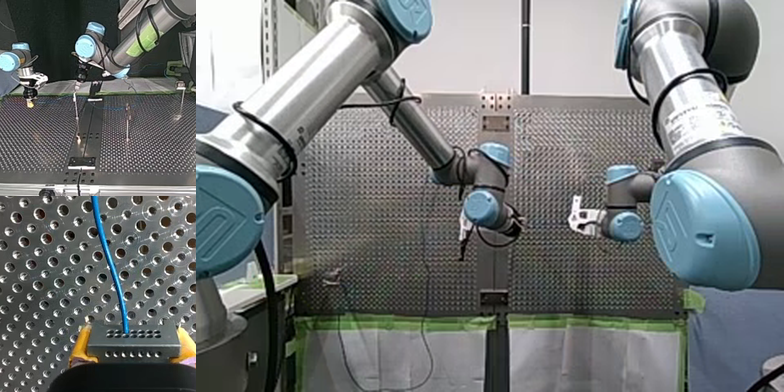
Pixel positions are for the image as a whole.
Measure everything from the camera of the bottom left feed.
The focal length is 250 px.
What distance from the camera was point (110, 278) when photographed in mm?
228

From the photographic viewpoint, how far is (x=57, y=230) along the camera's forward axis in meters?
0.220

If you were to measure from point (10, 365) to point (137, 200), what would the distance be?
214 mm

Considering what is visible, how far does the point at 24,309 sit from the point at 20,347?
4.5 cm

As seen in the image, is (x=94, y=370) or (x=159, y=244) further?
(x=159, y=244)

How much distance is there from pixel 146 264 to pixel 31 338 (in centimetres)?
13.9

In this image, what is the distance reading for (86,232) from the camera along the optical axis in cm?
21.6

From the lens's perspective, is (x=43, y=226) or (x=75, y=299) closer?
(x=43, y=226)

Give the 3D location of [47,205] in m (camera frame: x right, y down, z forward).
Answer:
(-0.039, -0.070, 0.213)

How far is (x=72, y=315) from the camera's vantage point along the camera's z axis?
250mm

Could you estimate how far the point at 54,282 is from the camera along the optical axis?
240 mm

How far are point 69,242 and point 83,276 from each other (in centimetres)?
3.1

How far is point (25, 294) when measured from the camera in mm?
249

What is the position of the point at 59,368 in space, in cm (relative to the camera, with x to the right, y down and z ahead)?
(-4.1, 8.0, 27.9)

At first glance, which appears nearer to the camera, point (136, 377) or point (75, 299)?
point (136, 377)

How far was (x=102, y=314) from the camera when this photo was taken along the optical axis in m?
0.244

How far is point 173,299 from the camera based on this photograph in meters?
0.225
